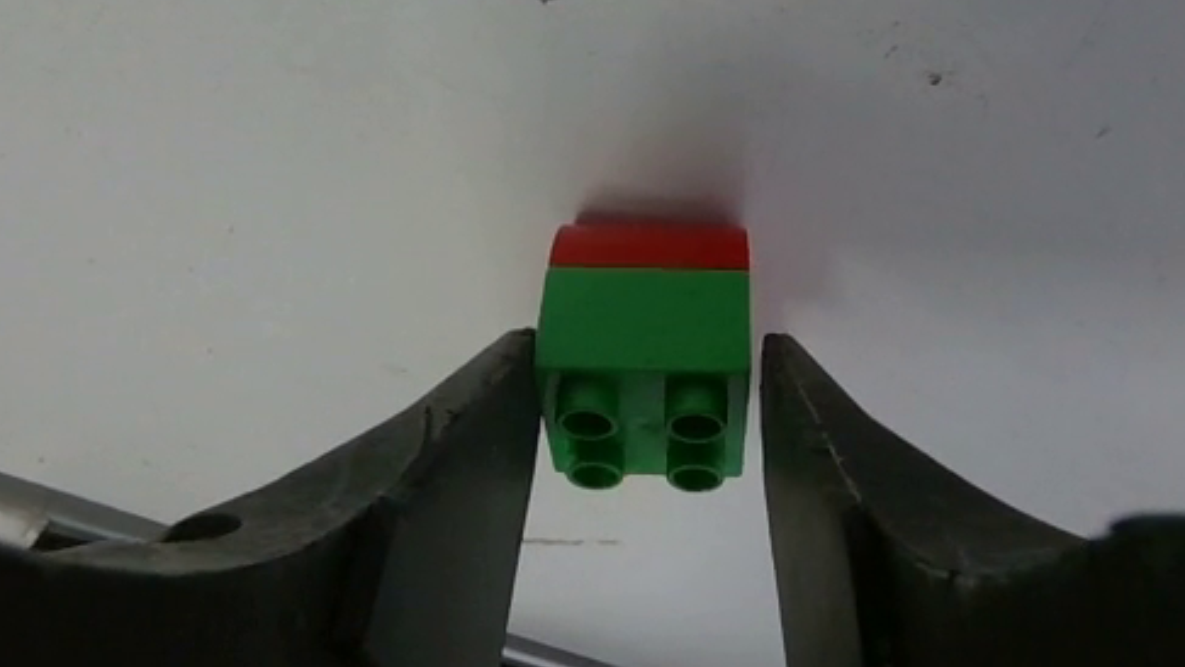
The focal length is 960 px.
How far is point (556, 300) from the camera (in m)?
0.145
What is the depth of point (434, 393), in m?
0.116
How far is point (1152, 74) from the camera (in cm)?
14.0
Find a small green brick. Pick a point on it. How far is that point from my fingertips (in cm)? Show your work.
Where the fingertips would meet: pixel (647, 352), depth ≈ 14.9 cm
Small green brick: pixel (643, 349), depth ≈ 13.9 cm
Ahead = object depth - fingertip depth = 13.9 - 14.9 = -1.0 cm
Right of the fingertips ≈ 0.0 cm
Down from the fingertips ≈ -0.2 cm
Straight-line distance = √(ahead² + right² + down²) = √((-1.0)² + 0.0² + (-0.2)²) = 1.0 cm
